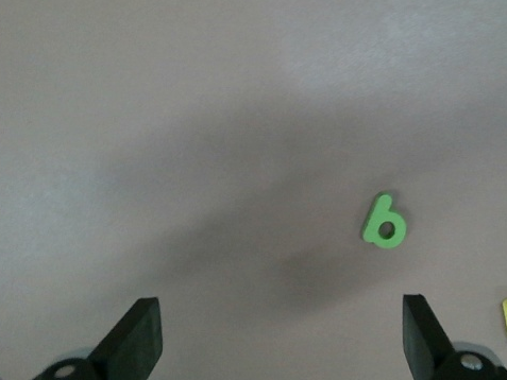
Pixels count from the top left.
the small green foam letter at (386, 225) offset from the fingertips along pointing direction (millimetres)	97
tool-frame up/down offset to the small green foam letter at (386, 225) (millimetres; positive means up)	2
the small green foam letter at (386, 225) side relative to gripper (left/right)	right
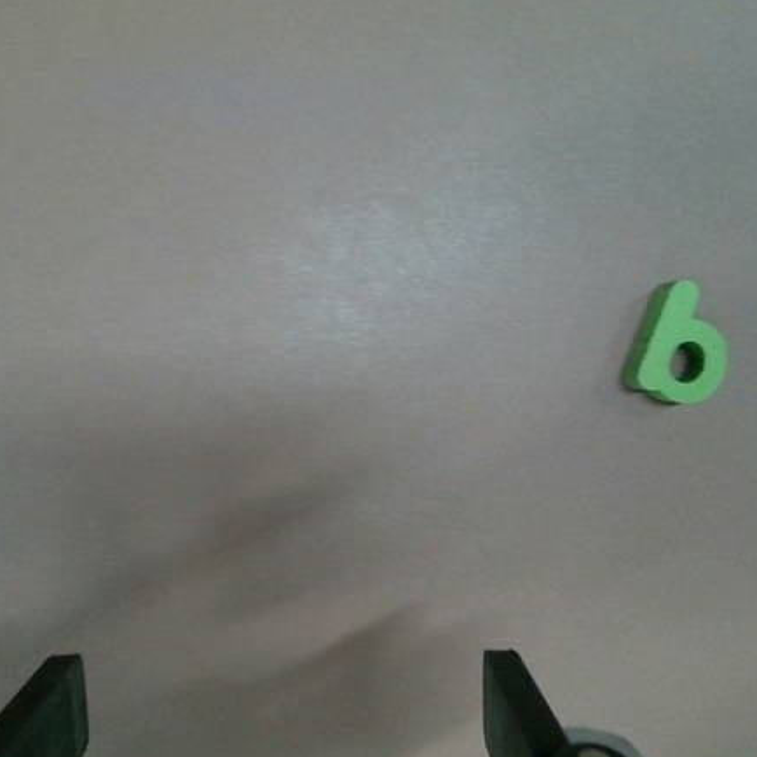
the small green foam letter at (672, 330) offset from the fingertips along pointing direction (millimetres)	33
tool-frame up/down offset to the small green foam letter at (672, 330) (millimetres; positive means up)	80
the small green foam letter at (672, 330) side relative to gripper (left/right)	right
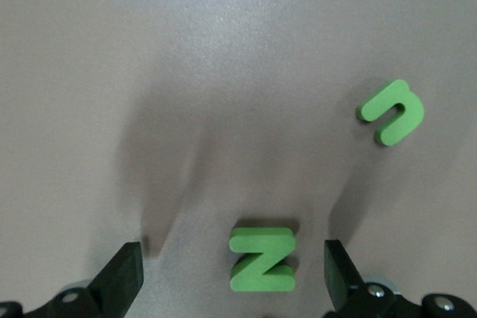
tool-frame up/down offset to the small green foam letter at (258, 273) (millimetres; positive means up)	-6
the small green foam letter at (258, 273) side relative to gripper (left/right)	right
